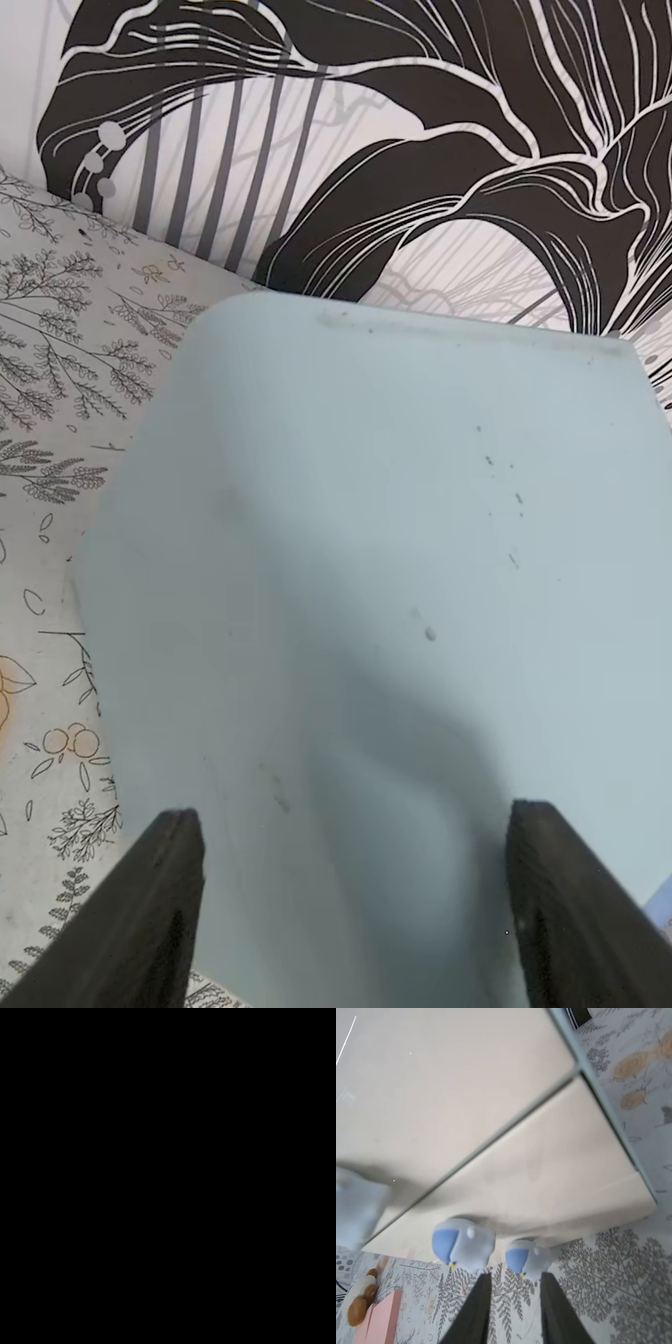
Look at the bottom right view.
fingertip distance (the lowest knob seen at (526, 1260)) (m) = 0.03
